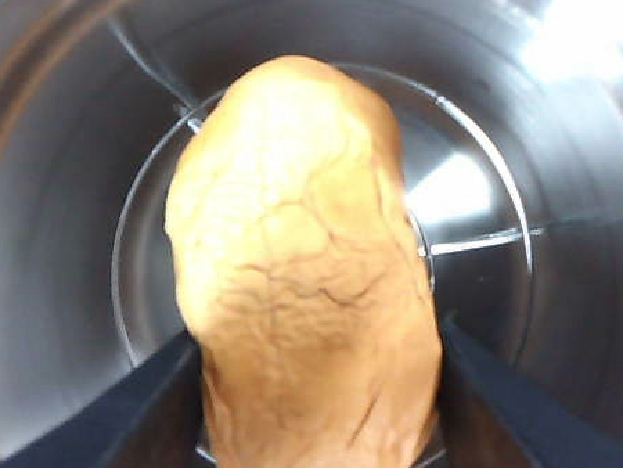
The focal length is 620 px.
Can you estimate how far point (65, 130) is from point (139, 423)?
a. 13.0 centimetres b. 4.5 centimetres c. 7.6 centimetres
c.

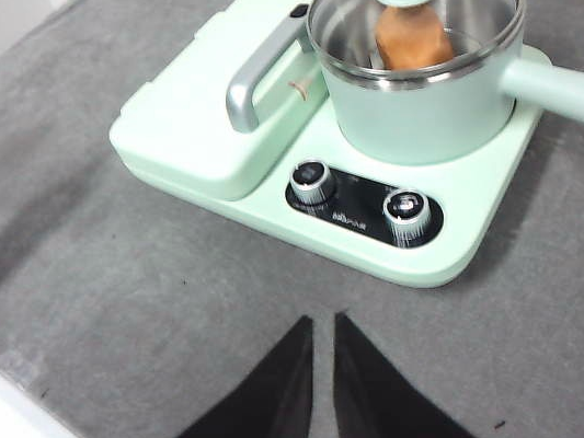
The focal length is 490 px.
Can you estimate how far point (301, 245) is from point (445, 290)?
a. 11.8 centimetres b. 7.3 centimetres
a.

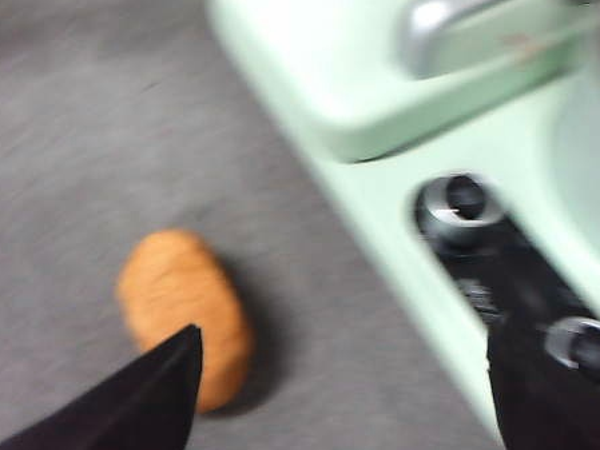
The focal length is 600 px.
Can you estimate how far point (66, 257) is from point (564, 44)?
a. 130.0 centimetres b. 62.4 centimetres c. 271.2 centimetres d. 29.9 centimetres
d.

